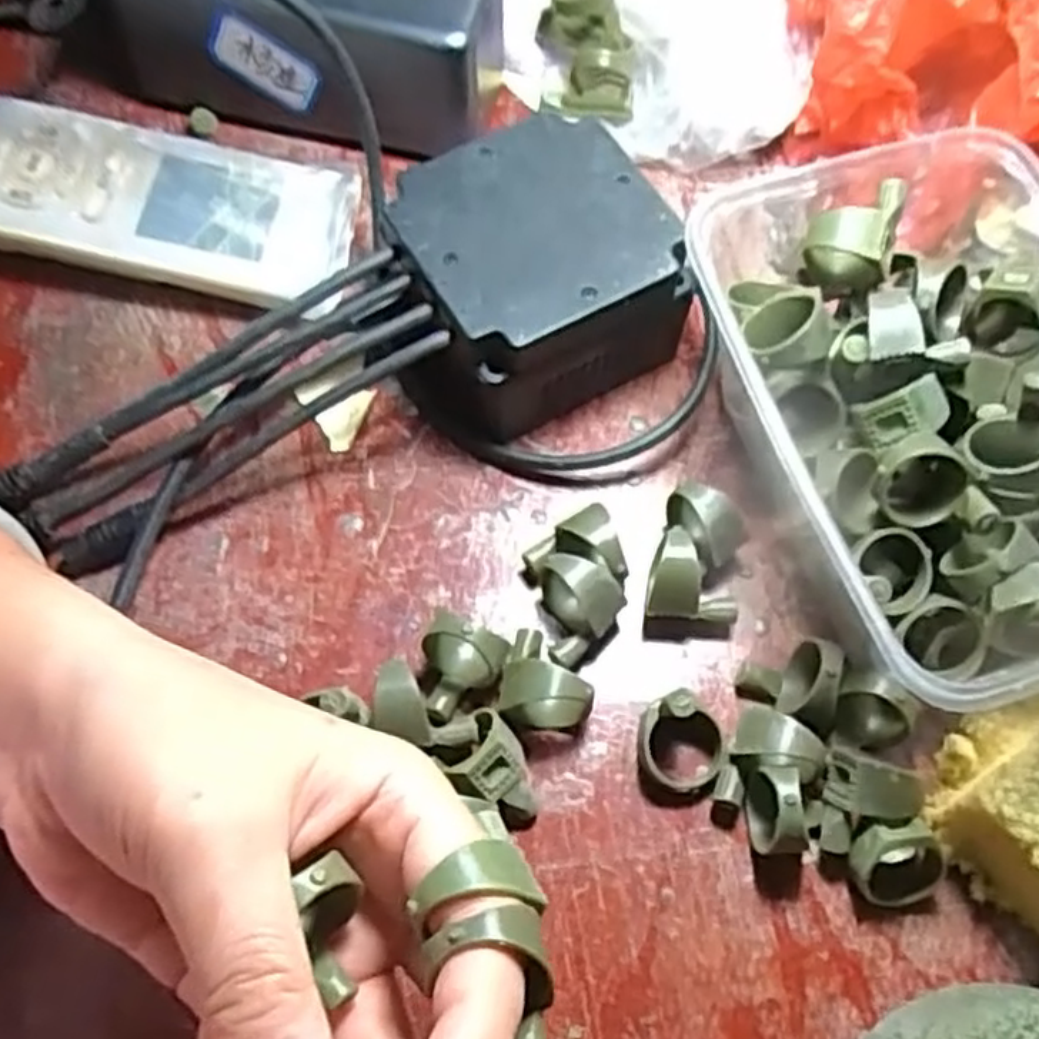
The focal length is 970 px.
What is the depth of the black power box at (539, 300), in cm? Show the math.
Edge pixels: (530, 114), (530, 432)
Actual span ≈ 10.4 cm
Span in pixels = 432 - 114 = 318 px
Distance = focal length × actual span / span in pixels = 970 × 10.4 / 318 = 31.7 cm
